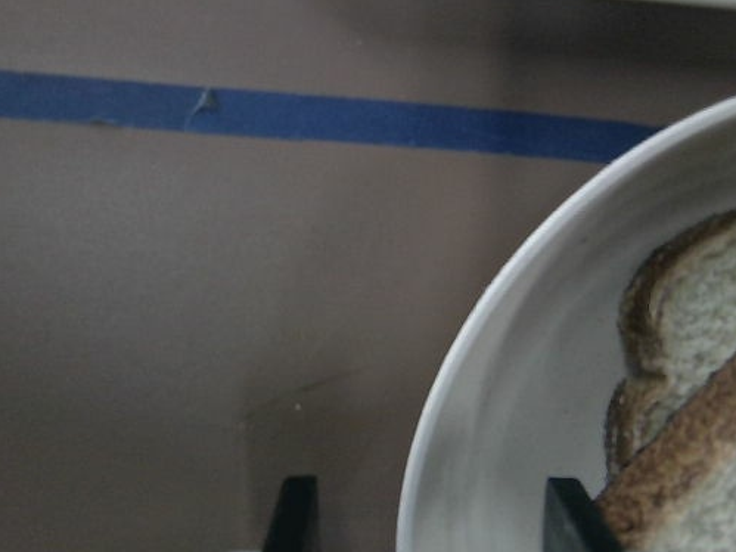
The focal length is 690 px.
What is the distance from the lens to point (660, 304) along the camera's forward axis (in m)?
0.161

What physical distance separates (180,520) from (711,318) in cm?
13.8

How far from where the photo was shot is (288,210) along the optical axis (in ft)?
0.523

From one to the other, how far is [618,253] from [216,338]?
99mm

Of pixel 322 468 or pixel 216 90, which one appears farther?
pixel 322 468

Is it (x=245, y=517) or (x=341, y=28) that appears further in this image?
(x=245, y=517)

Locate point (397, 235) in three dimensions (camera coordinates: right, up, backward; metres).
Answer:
(0.007, 0.010, -0.162)

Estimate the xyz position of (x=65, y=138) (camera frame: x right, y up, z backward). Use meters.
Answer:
(-0.067, 0.031, -0.154)

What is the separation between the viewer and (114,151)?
0.507 feet

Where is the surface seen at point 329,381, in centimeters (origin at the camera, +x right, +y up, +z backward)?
(-0.9, -2.6, -16.9)

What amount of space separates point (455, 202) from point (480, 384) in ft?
0.143

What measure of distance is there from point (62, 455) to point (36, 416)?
11 millimetres

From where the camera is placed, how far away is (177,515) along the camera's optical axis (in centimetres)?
17.4

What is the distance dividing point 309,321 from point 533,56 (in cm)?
8.1

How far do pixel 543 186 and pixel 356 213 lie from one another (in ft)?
0.149

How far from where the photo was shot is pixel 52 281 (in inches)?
6.29

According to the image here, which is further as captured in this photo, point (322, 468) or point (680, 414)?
point (322, 468)

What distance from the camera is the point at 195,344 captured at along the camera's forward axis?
165 mm

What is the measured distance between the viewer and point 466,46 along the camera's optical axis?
0.509ft

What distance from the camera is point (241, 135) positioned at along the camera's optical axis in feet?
0.512

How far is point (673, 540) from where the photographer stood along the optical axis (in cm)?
15.6
